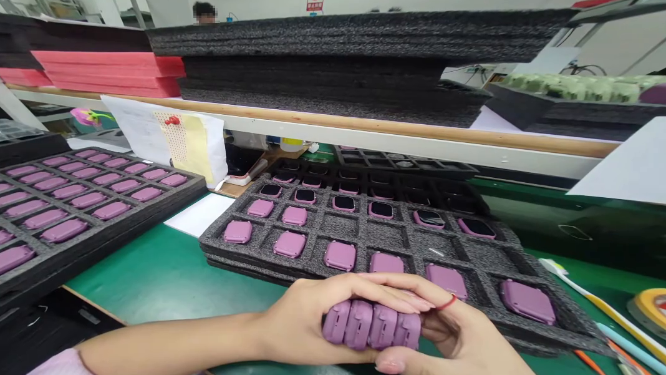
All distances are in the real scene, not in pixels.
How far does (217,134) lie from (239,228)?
8.83 inches

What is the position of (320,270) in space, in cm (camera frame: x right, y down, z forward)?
(-1.5, 13.1, 23.2)

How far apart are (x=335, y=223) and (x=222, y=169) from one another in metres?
0.269

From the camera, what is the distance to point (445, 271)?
0.930 feet

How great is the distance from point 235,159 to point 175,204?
0.619 ft

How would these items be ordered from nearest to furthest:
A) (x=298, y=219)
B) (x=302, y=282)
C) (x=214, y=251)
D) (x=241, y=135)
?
1. (x=302, y=282)
2. (x=214, y=251)
3. (x=298, y=219)
4. (x=241, y=135)

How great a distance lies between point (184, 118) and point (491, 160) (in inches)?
18.39

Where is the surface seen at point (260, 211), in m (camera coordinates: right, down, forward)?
(-0.119, 0.052, 0.310)

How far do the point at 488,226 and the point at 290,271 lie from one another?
13.18 inches

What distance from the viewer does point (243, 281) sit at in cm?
26.0

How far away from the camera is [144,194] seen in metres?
0.298

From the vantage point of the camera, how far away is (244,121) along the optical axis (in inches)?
12.14

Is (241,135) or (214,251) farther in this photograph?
(241,135)

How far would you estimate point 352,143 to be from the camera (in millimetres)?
320

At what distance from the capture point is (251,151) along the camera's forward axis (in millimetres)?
493

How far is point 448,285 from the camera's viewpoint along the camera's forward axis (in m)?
0.263

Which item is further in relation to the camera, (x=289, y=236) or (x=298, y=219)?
(x=298, y=219)

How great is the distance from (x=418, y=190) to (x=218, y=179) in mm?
417

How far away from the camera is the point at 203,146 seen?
0.343 meters

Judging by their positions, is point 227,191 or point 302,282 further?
point 227,191

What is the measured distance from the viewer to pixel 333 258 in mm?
258

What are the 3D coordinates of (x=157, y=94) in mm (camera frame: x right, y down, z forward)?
(-307, -223, 304)

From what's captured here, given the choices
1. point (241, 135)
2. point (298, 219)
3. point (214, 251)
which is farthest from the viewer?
point (241, 135)
